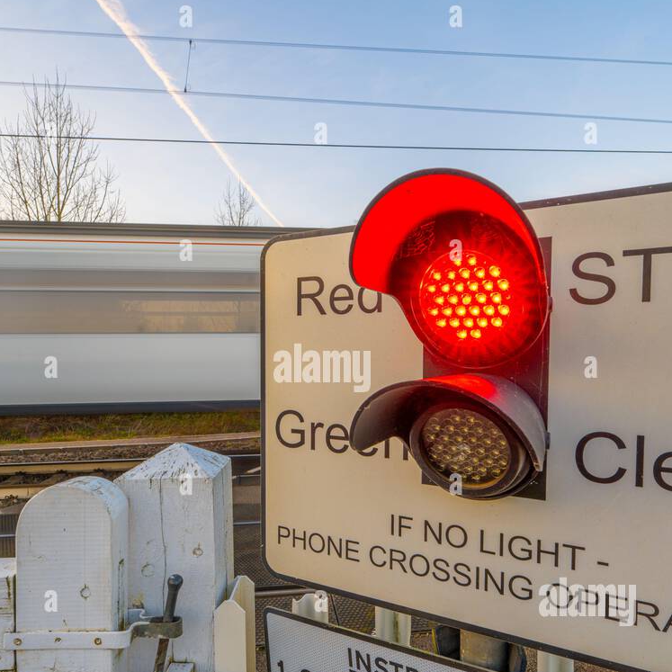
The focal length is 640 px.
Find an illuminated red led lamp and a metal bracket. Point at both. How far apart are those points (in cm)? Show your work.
Illuminated red led lamp: pixel (461, 326), depth ~ 74.4 cm
Metal bracket: pixel (95, 638), depth ~ 79.6 cm
Gap in the image plane ~ 58.9 cm
Depth gap = 79.6 - 74.4 = 5.2 cm
Total distance = sqrt(gap in the image plane**2 + depth gap**2) = sqrt(58.9**2 + 5.2**2) = 59.1 cm
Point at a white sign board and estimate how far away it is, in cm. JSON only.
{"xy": [627, 450], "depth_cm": 73.3}
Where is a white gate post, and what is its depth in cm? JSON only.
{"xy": [206, 570], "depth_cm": 90.1}
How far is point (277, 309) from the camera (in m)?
0.971
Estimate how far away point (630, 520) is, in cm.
72.9
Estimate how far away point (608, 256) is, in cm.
75.0
